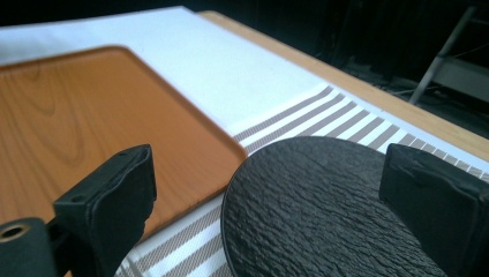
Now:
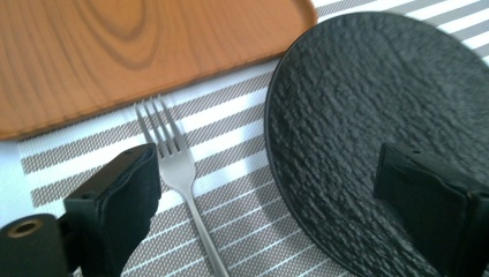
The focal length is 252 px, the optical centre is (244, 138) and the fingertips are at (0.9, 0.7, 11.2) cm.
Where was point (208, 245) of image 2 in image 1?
out of view
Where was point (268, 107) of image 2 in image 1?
[224, 233]
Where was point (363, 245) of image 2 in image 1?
out of view
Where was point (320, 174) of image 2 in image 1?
out of view
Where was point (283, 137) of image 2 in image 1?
[244, 256]
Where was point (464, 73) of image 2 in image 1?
[368, 161]
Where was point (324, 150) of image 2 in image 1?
[286, 257]
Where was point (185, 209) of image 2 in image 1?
out of view
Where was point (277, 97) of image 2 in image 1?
[230, 222]
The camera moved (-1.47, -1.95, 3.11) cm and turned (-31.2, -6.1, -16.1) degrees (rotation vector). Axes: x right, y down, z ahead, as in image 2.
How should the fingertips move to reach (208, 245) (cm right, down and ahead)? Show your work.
In image 1: out of view, so can't triangulate
Estimated depth: about 16.2 cm
Right of the camera = (x - centre x) * depth / focal length = (208 - 244) * 16.2 / 252 = -2.3 cm
Down from the camera = (y - centre y) * depth / focal length = (245 - 138) * 16.2 / 252 = 6.9 cm
Offset = (right, down, depth) - fingertips = (-2.3, 6.9, 16.2) - (0.9, 0.7, 11.2) = (-3.2, 6.2, 5.0) cm
Is that point where the fingertips would close? no
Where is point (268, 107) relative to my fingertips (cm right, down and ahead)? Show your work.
In image 1: (224, 233)
Lens distortion: small
Without the rotation = (224, 233) rotated by (31.2, 6.1, 16.1) degrees = (246, 88)
Shift in x = 246 - 268 = -22 px
Pixels from centre = 246 - 244 = 2 px
Depth = (focal length * move right - pixels from centre * move ahead) / shift = (252 * (-1.47) - 2 * 3.11) / (-22) = (-370.44 - 6.22) / (-22) = -376.66 / (-22) = 17.1 cm
Right of the camera = (x - centre x) * depth / focal length = (268 - 244) * 17.1 / 252 = 1.6 cm
Down from the camera = (y - centre y) * depth / focal length = (107 - 138) * 17.1 / 252 = -2.1 cm
Offset = (right, down, depth) - fingertips = (1.6, -2.1, 17.1) - (0.9, 0.7, 11.2) = (0.7, -2.8, 5.9) cm
Is that point where the fingertips would close? no
